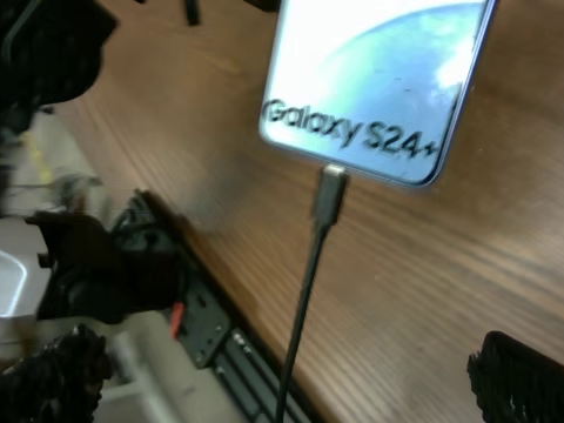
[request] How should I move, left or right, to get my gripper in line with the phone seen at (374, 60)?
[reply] right
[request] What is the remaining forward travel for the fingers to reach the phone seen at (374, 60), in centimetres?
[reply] 6.2 cm
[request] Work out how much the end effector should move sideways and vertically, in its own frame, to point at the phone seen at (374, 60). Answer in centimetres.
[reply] 2.5 cm right, 6.4 cm up
